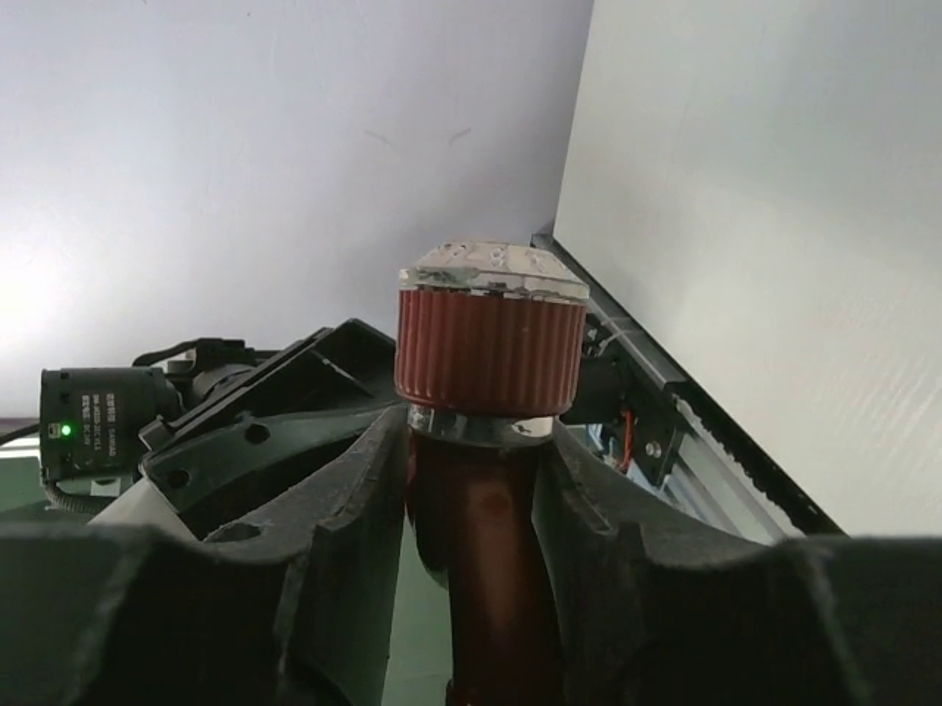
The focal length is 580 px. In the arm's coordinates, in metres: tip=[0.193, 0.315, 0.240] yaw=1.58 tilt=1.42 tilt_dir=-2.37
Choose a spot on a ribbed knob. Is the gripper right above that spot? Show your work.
Ribbed knob: pixel (492, 312)
Going straight down, the gripper lands: right of the image
Error right in the image: about 0.030 m, after correcting for the viewing angle (in raw pixels, the point is left of the landing spot)
Error up in the image: about 0.029 m
Image right, in the arm's axes = (cos(yaw), sin(yaw)) = (cos(1.58), sin(1.58)) = (-0.009, 1.000)
Image up, in the arm's axes = (-sin(yaw), cos(yaw)) = (-1.000, -0.009)
Move = error right * image right + error up * image up = 0.030 * (-0.009, 1.000) + 0.029 * (-1.000, -0.009) = (-0.029, 0.030) m
Goal = tip + move = (0.193, 0.315) + (-0.029, 0.030) = (0.164, 0.345) m
Distance to move = sqrt((-0.029)^2 + 0.030^2) = 0.042 m
Lined up (within 0.02 m)? 0.042 >= 0.02, so no
